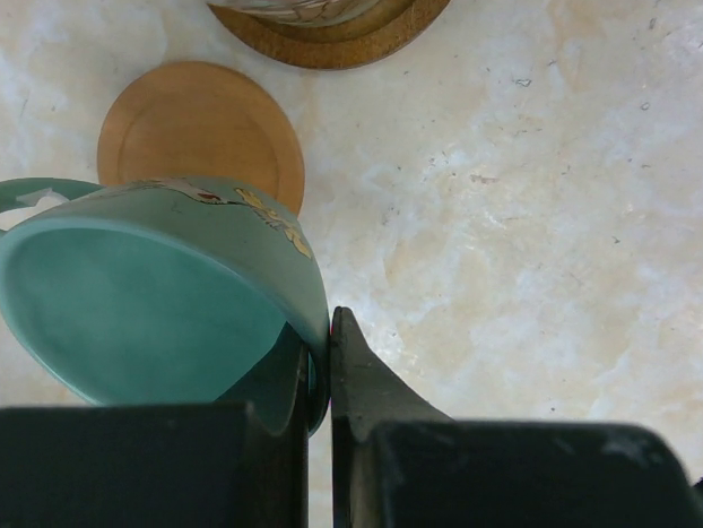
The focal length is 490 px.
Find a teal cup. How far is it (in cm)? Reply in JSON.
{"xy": [141, 302], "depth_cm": 15.4}
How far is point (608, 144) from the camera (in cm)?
18.9
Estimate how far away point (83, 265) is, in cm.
14.2
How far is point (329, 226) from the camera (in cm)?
21.2
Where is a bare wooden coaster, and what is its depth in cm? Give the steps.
Position in the image: (198, 127)
Endpoints: (106, 115), (299, 145)
Size in pixels = sqrt((299 - 106)^2 + (145 - 115)^2) = 195 px
Physical size ≈ 8.3 cm
Distance = focal length * physical size / size in pixels = 490 * 8.3 / 195 = 20.9 cm
